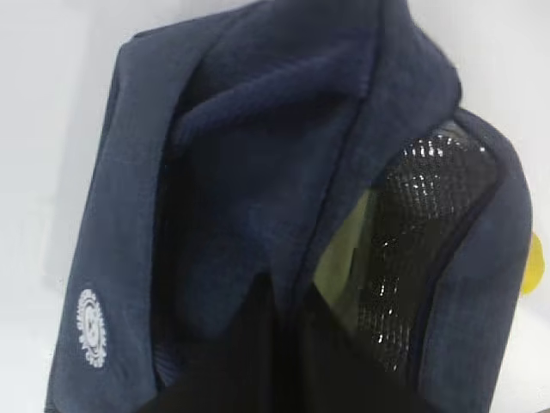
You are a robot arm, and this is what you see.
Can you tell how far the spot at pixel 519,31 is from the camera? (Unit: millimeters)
I'd estimate 336 millimeters.
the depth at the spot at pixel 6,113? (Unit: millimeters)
Around 287 millimeters.
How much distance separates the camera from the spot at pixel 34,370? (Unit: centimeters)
Roughly 29.7 centimeters.
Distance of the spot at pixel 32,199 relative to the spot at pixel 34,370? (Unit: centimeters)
They're about 11.9 centimeters apart.
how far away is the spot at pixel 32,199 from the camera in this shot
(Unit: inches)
It's about 11.5 inches away.
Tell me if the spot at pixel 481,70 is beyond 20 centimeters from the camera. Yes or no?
yes
